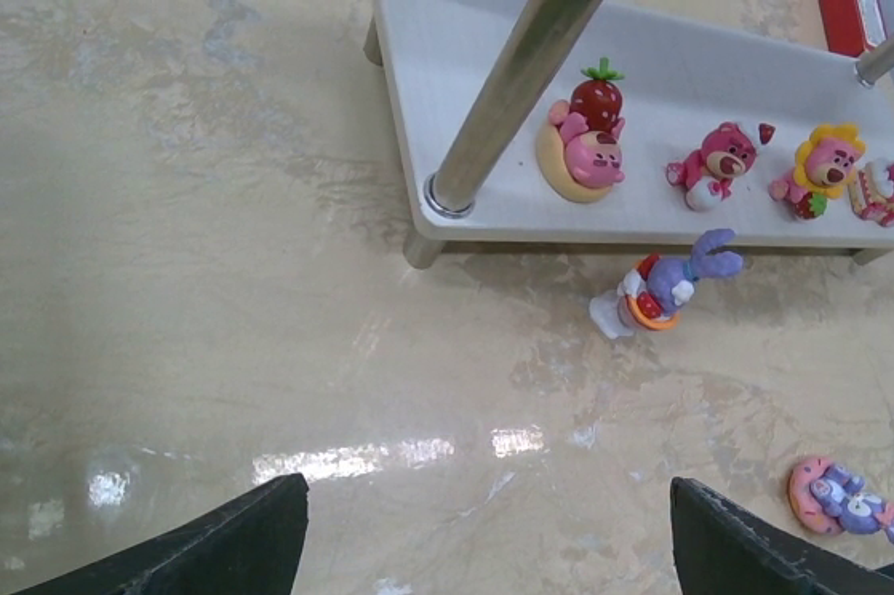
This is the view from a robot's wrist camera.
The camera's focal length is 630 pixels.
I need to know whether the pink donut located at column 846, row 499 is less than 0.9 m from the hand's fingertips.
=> Yes
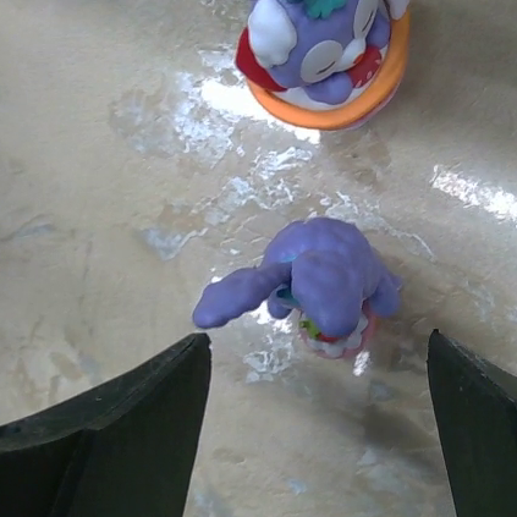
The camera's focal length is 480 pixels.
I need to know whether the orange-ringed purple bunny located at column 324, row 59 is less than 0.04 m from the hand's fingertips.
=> No
